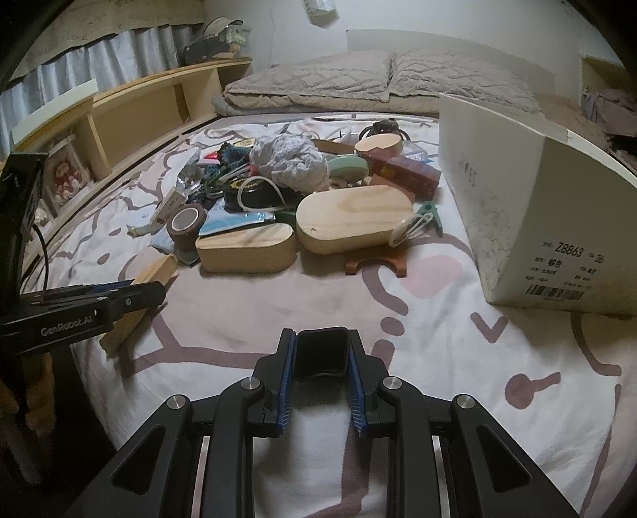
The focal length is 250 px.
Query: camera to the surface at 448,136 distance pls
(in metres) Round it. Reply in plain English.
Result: From the lens, the surface at 448,136 is about 0.25 m away.
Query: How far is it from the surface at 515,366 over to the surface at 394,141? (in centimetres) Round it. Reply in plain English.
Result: A straight line from the surface at 515,366 to the surface at 394,141 would be 29 cm long.
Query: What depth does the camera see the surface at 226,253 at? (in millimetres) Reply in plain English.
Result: From where the picture was taken, the surface at 226,253 is about 176 mm away.
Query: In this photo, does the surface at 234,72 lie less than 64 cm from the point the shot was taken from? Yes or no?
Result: no
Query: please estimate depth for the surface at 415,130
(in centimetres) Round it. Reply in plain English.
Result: Measured from the camera, the surface at 415,130 is 43 cm away.
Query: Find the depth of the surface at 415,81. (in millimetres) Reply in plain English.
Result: From the viewpoint of this photo, the surface at 415,81 is 635 mm away.
